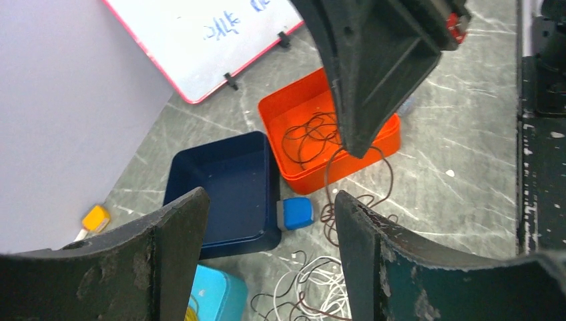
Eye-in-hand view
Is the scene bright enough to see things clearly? Yes, it's well lit.
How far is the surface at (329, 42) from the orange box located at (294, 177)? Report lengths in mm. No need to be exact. about 264 millimetres
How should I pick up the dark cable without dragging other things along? Grip it firmly and lift it slowly, checking that it isn't snagged on anything else.
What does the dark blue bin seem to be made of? It seems to be made of plastic.
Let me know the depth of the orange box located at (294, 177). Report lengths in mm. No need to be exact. about 411 millimetres
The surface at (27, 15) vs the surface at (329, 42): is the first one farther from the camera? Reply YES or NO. YES
